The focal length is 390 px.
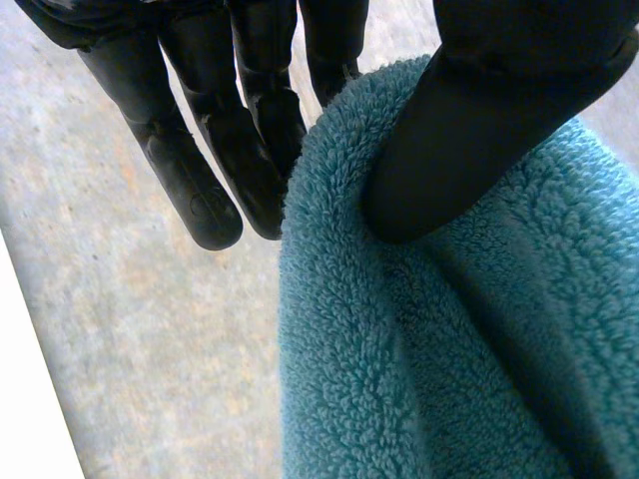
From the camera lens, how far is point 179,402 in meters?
0.658

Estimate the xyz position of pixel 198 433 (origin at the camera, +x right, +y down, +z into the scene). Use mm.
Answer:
(-206, 322, 657)

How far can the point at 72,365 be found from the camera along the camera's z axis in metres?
0.645

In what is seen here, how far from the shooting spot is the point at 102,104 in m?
0.687

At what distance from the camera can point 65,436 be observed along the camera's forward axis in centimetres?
61.0

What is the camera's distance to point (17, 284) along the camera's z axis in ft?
2.073

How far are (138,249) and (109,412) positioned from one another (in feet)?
0.899

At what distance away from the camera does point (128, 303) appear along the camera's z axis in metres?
0.663

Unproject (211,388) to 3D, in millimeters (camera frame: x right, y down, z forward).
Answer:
(-186, 249, 665)

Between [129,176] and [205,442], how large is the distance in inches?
18.73

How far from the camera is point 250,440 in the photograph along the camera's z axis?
665 mm

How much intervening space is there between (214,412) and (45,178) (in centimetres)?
49.5

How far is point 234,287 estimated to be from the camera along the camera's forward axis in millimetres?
683

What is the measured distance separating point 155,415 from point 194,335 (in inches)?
5.71
